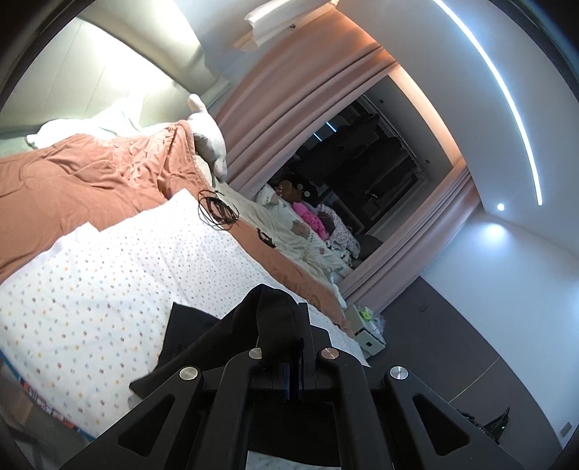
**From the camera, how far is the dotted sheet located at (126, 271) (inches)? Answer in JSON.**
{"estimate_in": 16}

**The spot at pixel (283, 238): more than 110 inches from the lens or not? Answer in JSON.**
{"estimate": false}

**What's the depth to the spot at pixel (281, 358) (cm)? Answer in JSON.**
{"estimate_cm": 8}

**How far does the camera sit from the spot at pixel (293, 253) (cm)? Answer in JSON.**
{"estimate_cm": 139}

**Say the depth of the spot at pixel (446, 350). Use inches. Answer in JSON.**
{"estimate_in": 53}

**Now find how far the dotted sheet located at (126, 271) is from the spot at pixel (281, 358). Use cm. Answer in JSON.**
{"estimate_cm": 50}

